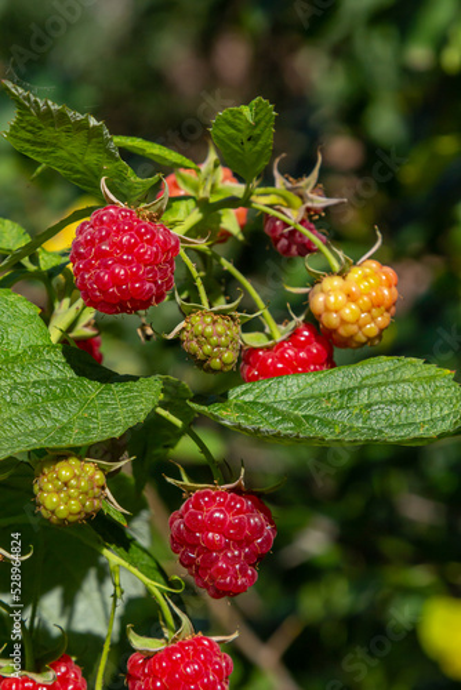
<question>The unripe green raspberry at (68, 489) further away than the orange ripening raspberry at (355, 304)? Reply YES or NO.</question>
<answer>NO</answer>
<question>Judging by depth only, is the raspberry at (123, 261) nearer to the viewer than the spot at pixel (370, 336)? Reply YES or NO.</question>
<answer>YES</answer>
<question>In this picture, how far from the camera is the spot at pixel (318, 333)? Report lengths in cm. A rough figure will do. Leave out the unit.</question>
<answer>24</answer>
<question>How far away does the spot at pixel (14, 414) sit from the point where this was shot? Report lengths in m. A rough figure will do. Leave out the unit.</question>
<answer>0.19</answer>
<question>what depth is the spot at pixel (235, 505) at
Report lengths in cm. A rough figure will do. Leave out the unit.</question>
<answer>21</answer>
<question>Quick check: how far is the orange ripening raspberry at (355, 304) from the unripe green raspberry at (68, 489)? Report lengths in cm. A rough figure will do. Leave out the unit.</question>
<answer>7</answer>
